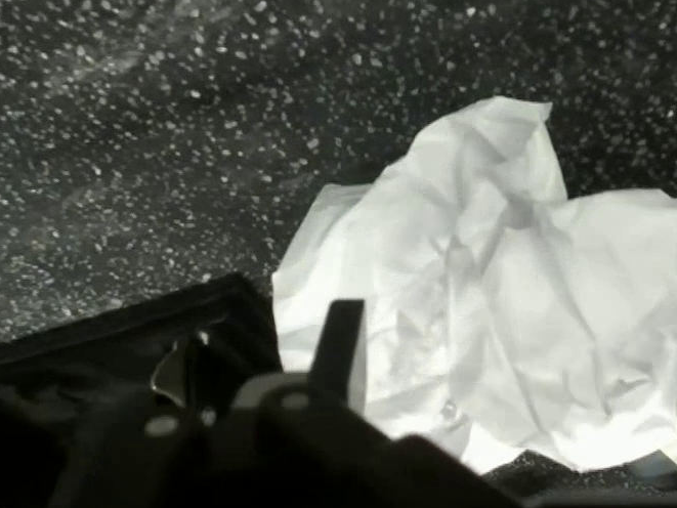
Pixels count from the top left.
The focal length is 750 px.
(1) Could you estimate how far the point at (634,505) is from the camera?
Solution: 93 millimeters
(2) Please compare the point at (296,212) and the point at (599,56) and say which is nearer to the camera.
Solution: the point at (599,56)
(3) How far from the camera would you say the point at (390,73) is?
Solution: 197 millimeters
